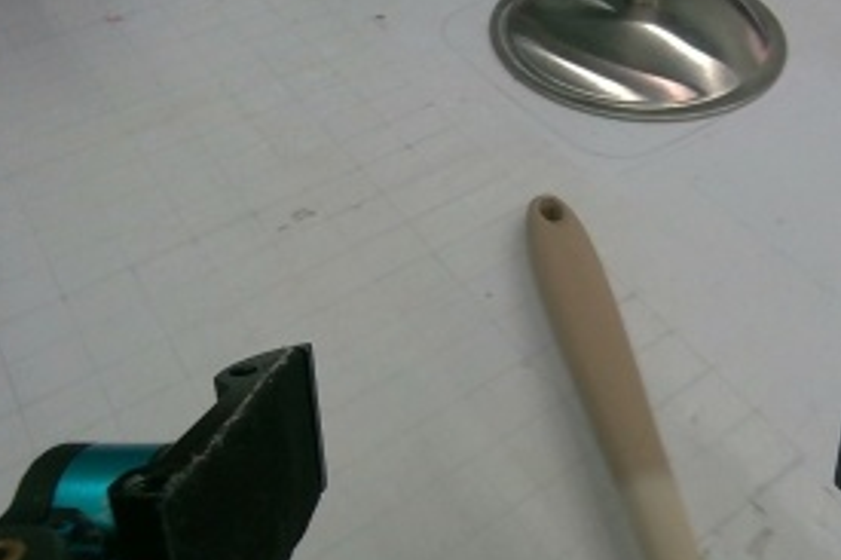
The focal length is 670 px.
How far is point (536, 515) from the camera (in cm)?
18.9
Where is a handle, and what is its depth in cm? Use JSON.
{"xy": [570, 280], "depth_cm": 23.1}
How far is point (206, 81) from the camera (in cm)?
30.7
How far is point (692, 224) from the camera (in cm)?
25.5
